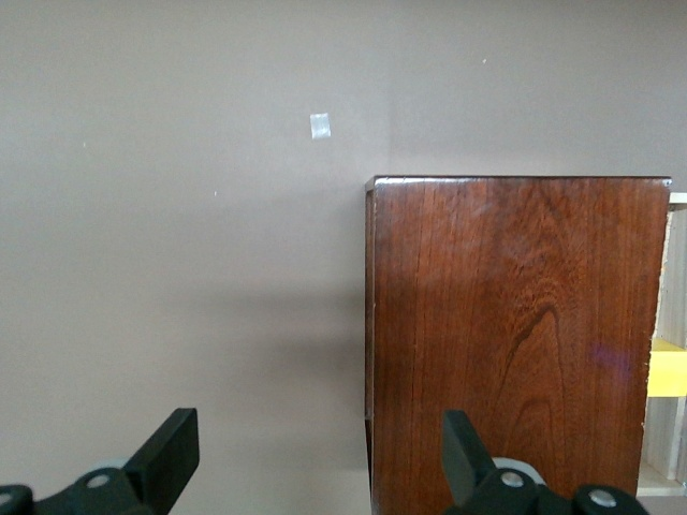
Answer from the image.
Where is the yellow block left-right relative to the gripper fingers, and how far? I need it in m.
0.341 meters right.
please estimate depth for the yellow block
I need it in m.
0.423 meters.
